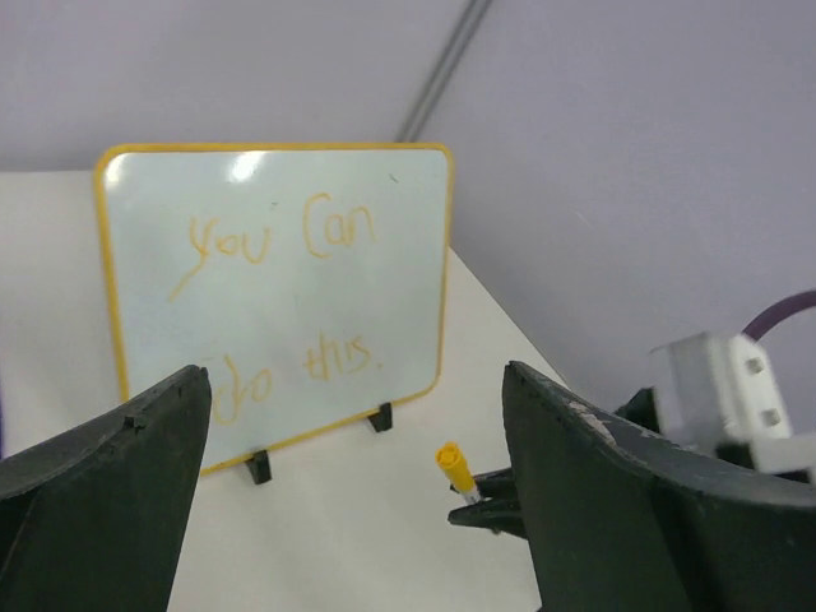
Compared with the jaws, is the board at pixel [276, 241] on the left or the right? left
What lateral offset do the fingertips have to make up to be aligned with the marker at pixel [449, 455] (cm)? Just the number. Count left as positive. -4.4
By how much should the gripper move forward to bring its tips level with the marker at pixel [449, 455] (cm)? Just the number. 3.2
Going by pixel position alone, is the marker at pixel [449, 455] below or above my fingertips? below
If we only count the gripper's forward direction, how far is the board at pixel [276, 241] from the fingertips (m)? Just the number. 0.260
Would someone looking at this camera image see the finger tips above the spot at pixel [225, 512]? yes
